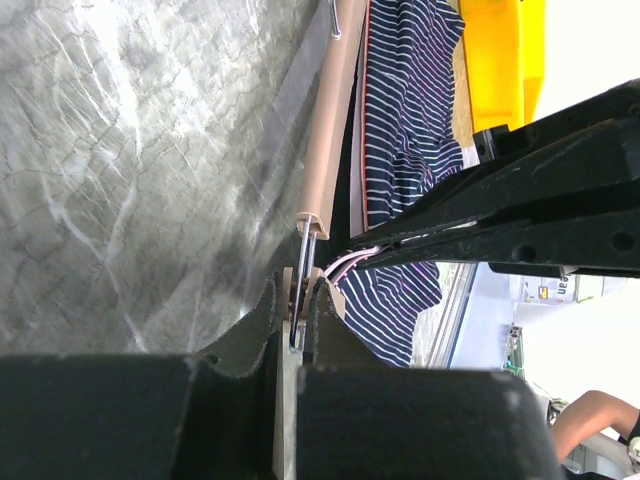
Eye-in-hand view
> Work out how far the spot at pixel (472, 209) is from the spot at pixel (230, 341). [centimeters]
12.1 cm.
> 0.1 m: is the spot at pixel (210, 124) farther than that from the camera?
Yep.
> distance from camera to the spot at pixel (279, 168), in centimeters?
21.0 cm.
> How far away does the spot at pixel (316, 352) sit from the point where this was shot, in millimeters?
81 mm.
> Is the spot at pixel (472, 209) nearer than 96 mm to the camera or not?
Nope.
